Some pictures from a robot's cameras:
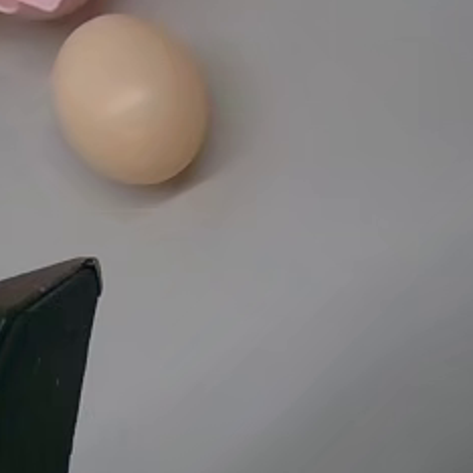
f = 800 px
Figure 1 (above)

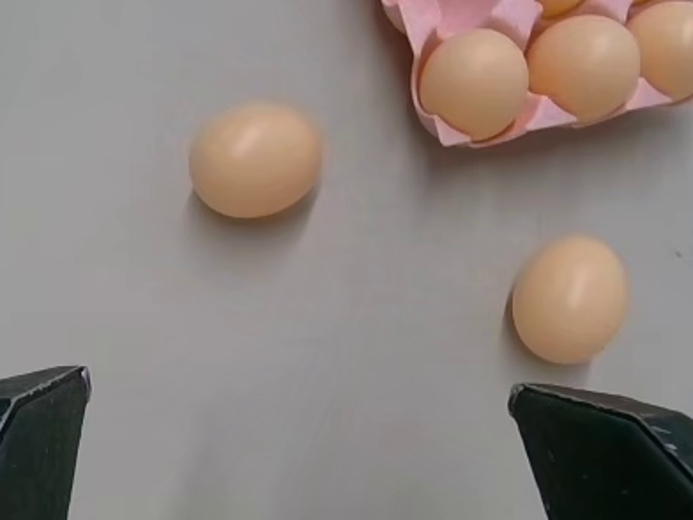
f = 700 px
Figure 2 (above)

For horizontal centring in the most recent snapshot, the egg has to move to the left.
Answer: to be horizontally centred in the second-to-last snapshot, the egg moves right.
